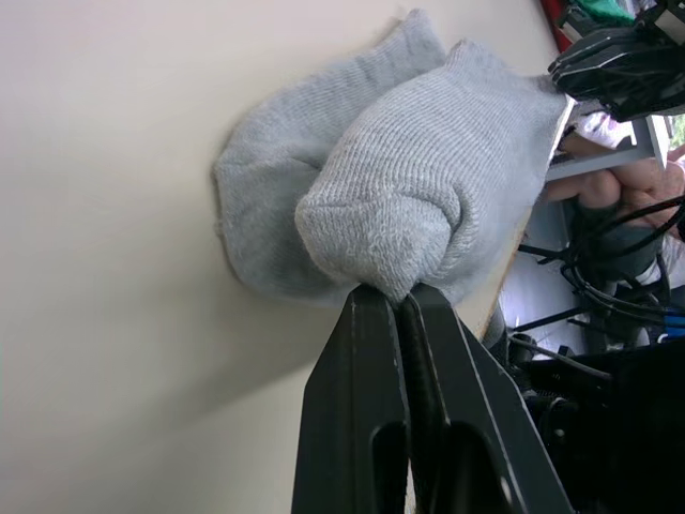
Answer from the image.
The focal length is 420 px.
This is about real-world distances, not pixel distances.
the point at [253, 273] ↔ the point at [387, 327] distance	52 millimeters
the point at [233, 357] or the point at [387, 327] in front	The point at [387, 327]
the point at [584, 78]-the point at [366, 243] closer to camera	The point at [366, 243]
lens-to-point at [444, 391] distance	61 millimeters
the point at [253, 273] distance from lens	112 millimeters
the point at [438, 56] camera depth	190 millimeters
